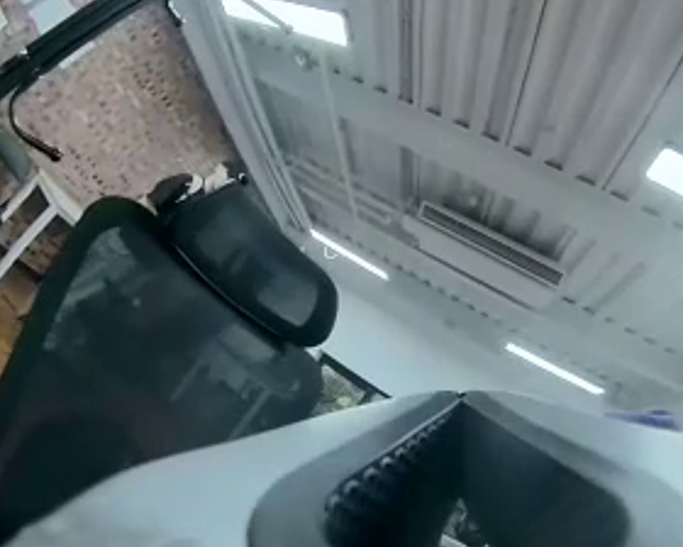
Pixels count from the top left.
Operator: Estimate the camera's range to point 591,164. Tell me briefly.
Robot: 5.9 feet.
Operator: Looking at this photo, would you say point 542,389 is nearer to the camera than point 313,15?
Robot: No.
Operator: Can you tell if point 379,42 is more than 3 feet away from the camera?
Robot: Yes.
